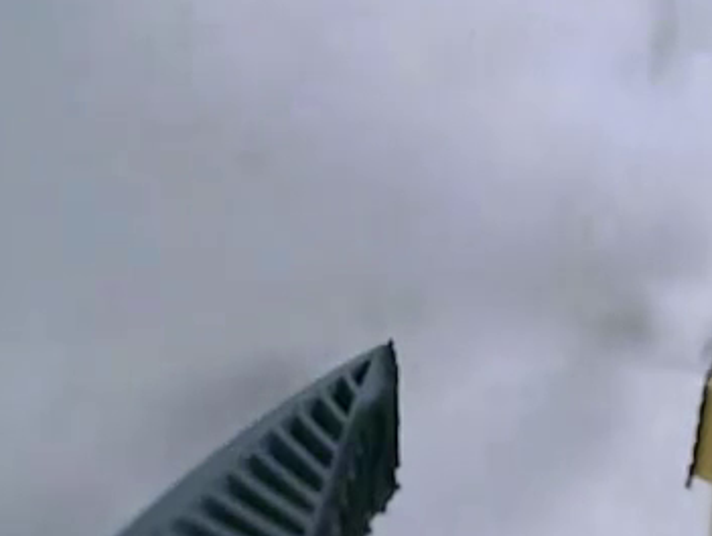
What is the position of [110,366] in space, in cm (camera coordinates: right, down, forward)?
(-3.7, 1.5, 14.7)

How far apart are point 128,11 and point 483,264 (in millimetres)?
66

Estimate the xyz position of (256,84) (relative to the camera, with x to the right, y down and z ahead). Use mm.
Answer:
(-15, -28, 140)

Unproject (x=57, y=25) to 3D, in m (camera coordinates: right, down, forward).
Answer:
(-0.045, -0.037, 0.143)

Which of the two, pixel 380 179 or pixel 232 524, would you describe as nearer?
pixel 232 524

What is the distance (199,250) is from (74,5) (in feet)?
0.14

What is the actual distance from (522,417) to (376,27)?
0.205ft

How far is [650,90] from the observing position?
13.0 centimetres

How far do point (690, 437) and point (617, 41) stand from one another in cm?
6.0

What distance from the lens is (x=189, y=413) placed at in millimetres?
146

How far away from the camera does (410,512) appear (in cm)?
14.2

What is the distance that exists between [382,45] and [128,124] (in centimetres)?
4.1

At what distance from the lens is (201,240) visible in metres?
0.14

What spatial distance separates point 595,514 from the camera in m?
0.14

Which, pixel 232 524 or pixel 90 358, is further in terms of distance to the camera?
pixel 90 358

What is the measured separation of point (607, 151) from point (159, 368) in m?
0.08

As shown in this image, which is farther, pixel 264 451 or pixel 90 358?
pixel 90 358

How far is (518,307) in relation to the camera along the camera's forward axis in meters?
0.14

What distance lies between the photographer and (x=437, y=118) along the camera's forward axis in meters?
0.14

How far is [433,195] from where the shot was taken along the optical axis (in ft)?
0.45

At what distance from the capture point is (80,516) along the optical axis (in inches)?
5.92
